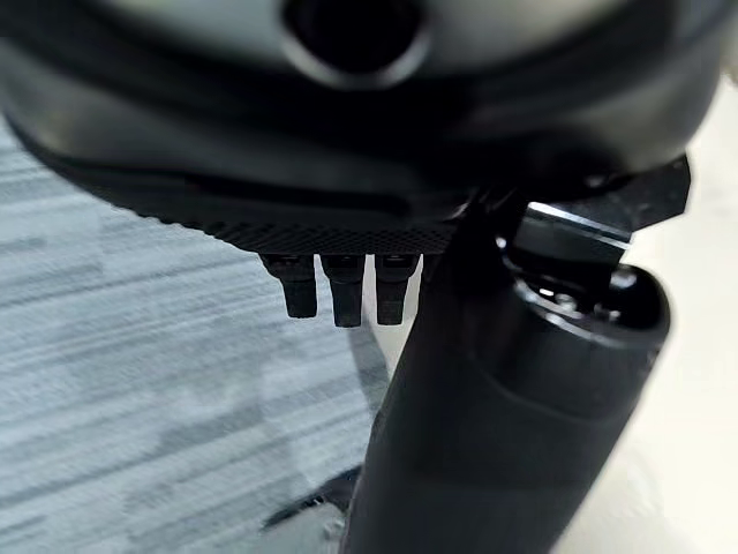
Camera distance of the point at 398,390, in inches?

around 3.3 in

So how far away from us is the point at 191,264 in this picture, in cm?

around 66.1 cm

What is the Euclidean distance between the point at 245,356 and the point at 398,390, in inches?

around 23.9 in

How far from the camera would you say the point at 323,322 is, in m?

around 0.670 m

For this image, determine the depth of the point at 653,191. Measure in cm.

around 6.1 cm

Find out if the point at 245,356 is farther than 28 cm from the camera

yes

